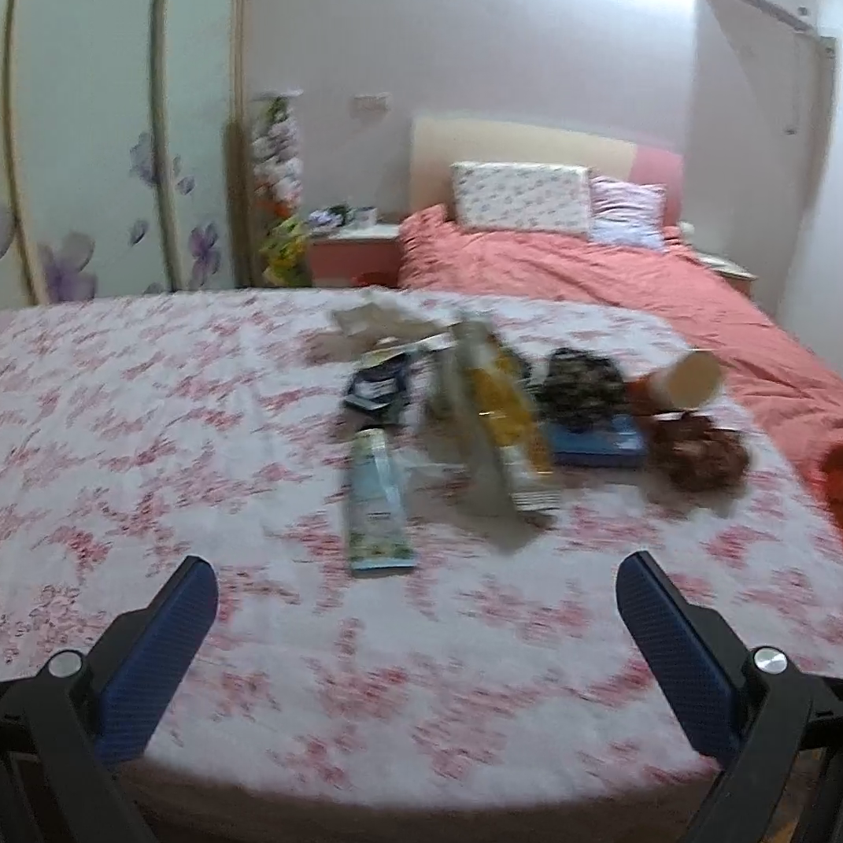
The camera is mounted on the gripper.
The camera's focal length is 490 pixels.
**Question:** Looking at the pale blue-green flat tube, how wide is it? A rough figure will do.
**Answer:** 3 cm.

**Question:** Which of these two is further from the camera: the pale blue-green flat tube, the dark blue crumpled wrapper?
**Answer:** The dark blue crumpled wrapper.

